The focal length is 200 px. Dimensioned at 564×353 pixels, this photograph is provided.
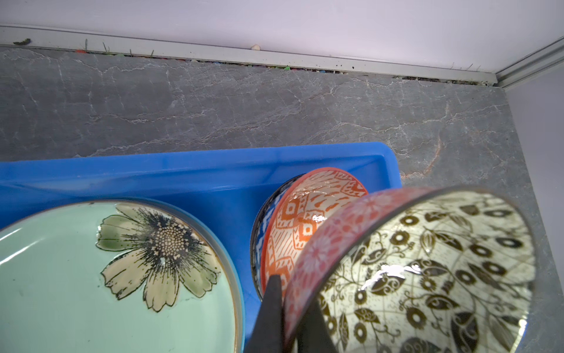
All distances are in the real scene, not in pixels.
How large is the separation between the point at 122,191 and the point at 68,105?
0.133 meters

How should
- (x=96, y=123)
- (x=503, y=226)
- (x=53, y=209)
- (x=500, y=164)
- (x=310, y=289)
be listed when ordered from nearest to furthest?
1. (x=310, y=289)
2. (x=503, y=226)
3. (x=53, y=209)
4. (x=96, y=123)
5. (x=500, y=164)

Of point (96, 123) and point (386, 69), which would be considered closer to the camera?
point (96, 123)

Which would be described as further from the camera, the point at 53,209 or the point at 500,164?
the point at 500,164

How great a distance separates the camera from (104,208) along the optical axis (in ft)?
0.503

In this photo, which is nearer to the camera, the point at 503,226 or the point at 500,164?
the point at 503,226

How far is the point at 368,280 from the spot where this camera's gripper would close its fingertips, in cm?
5.8

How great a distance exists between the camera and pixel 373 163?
185mm

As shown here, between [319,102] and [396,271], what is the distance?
22.1 centimetres

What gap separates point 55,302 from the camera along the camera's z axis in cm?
14.5

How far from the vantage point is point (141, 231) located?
0.535ft

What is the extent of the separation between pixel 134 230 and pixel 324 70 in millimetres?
302

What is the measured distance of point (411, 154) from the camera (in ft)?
1.026

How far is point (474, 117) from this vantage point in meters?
0.371

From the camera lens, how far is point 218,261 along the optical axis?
16.5cm

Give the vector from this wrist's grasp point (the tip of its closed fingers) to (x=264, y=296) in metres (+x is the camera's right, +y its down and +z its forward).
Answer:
(-0.007, -0.006, -0.017)

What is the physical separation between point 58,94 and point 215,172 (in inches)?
7.94

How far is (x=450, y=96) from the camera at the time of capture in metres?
0.362

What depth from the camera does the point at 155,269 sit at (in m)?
0.164

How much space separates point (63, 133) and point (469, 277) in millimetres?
339

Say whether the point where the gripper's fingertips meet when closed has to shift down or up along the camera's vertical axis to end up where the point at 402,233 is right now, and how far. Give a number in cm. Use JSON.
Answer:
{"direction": "up", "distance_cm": 1.9}

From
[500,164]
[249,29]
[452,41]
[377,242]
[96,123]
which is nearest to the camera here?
[377,242]

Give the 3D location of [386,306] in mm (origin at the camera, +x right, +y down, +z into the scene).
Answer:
(60, 75, 119)

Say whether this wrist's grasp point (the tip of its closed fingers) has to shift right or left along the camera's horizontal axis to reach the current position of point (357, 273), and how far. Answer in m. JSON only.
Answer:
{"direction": "right", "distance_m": 0.043}

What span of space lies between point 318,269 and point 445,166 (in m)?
0.371

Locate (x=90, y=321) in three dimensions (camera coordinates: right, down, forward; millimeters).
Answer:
(-148, 104, 149)

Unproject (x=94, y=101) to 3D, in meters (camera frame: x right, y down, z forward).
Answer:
(-0.201, -0.071, 0.208)
